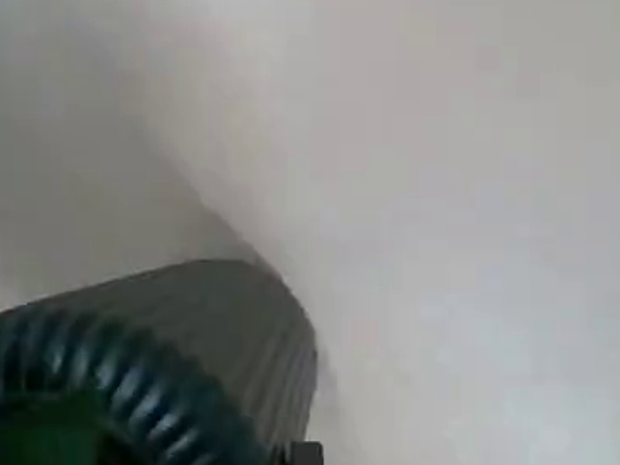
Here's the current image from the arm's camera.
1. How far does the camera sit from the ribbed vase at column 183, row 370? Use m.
0.126 meters.
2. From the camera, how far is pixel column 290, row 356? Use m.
0.229 meters.
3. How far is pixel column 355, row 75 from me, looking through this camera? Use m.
0.315 meters.
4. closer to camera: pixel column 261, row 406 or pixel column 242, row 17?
Pixel column 261, row 406.
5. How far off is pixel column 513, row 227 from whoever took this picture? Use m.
0.324 meters.
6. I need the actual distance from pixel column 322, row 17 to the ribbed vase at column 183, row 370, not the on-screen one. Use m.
0.227 meters.
